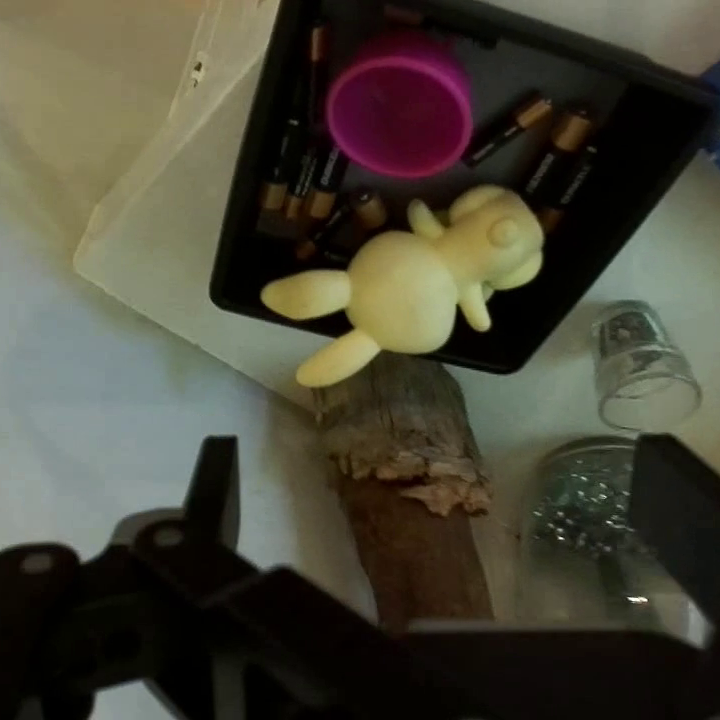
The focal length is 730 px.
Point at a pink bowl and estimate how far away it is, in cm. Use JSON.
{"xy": [398, 115], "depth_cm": 29.8}
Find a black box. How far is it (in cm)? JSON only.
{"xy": [657, 136], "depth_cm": 30.4}
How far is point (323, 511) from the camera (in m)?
0.485
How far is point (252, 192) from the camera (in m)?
0.322
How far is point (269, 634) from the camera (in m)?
0.086
